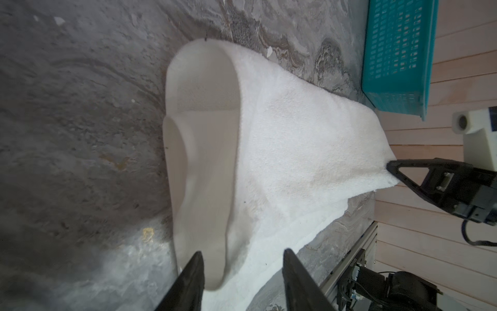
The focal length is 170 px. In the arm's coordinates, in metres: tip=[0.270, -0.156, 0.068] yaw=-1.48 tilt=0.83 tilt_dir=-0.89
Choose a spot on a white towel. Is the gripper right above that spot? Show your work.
White towel: pixel (275, 148)
Where the gripper would land: (191, 226)
Offset right in the picture ≈ 0.057 m
Offset up in the picture ≈ 0.058 m
Picture right, in the arm's axes = (cos(yaw), sin(yaw)) = (cos(-1.48), sin(-1.48)) = (0.091, -0.996)
Picture up, in the arm's axes = (-sin(yaw), cos(yaw)) = (0.996, 0.091)
Move = offset right * picture right + offset up * picture up = 0.057 * (0.091, -0.996) + 0.058 * (0.996, 0.091) = (0.063, -0.051) m
Target = tip + move = (0.270, -0.156) + (0.063, -0.051) = (0.333, -0.207) m
Length of the move = sqrt(0.063^2 + (-0.051)^2) = 0.081 m
Lined up (within 0.02 m)? 0.081 >= 0.02, so no
